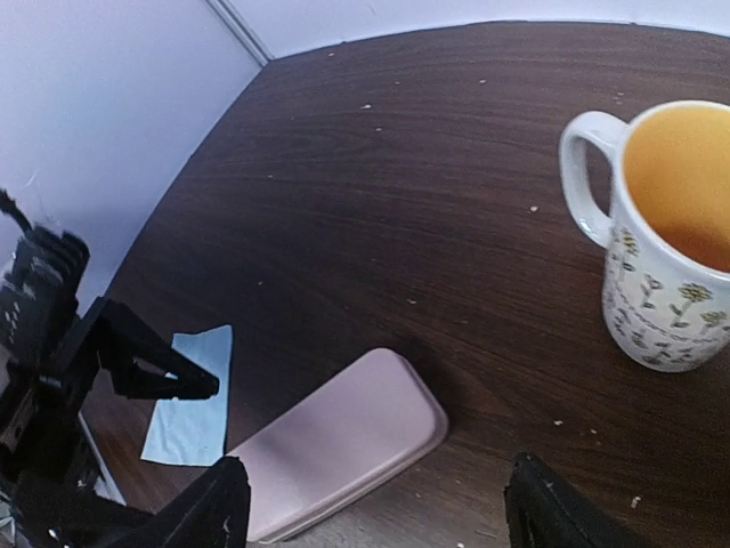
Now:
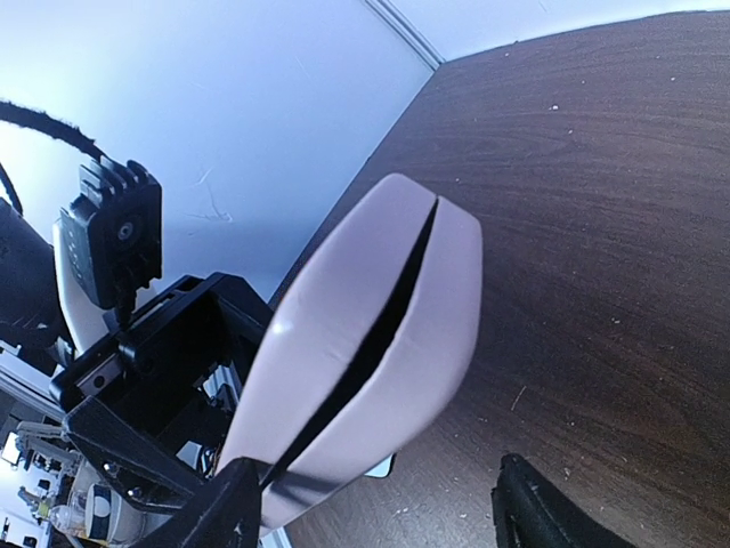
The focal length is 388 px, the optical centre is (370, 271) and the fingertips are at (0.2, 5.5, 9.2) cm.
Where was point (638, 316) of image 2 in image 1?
[433, 296]
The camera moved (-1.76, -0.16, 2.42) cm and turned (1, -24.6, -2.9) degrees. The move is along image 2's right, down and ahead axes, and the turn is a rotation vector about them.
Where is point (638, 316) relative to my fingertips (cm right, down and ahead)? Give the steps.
Match in image 1: (433, 296)
Lens distortion: too large to triangulate
Depth by eye ≈ 20.3 cm
Right of the camera ≈ 16.9 cm
Down from the camera ≈ 2.8 cm
Offset = (right, down, depth) - fingertips = (16.9, 2.8, 20.3) - (0.2, 5.5, 9.2) = (16.7, -2.7, 11.1) cm
Would the fingertips close on that exact spot? no
